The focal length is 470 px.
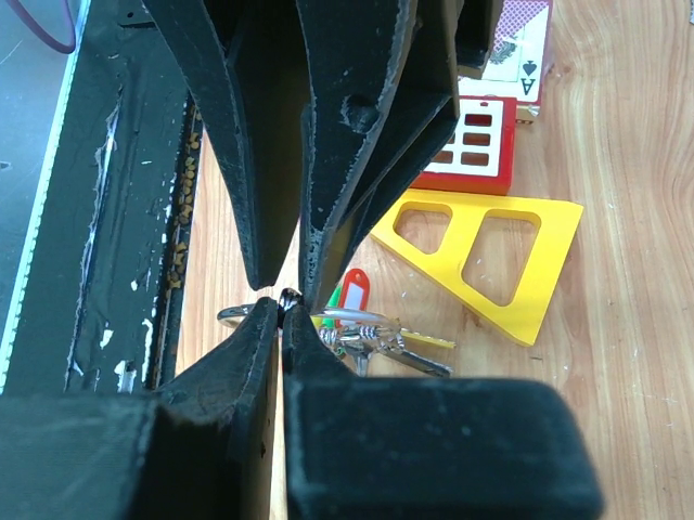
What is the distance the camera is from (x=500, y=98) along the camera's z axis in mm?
314

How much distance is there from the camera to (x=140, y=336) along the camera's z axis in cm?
33.3

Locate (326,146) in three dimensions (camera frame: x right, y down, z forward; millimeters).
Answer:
(-5, -26, 105)

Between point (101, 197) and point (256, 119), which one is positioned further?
point (101, 197)

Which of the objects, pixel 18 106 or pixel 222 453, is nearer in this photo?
pixel 222 453

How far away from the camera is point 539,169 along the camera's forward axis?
1.093ft

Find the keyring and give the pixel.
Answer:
(239, 314)

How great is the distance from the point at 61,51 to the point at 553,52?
0.422 meters

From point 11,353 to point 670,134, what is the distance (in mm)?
501

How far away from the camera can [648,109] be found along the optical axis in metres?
0.337

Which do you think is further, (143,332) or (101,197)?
(101,197)

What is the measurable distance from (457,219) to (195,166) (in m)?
0.210

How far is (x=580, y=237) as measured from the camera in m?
0.318

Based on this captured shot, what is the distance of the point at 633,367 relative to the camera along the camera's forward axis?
29.4 cm

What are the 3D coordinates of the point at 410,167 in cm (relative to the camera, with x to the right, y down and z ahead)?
(2.0, -3.0, 15.2)

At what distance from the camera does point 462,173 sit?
0.303 m

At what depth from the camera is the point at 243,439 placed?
61 mm

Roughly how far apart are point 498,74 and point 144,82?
290 mm
